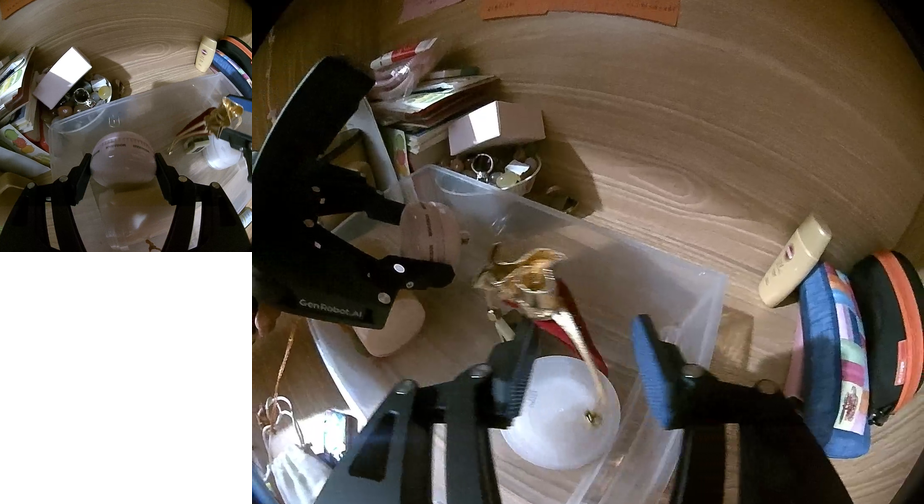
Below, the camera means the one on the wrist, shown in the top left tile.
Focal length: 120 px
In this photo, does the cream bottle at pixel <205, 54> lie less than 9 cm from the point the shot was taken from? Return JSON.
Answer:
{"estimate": false}
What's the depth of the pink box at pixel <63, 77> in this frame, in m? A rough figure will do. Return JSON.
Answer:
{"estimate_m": 0.11}
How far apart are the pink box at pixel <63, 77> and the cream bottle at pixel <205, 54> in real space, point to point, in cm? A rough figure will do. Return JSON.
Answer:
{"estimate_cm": 30}
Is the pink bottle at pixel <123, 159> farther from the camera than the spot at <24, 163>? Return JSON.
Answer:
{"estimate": false}
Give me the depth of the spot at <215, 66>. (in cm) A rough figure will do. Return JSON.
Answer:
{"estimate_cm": 22}
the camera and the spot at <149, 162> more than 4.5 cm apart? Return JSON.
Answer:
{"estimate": true}
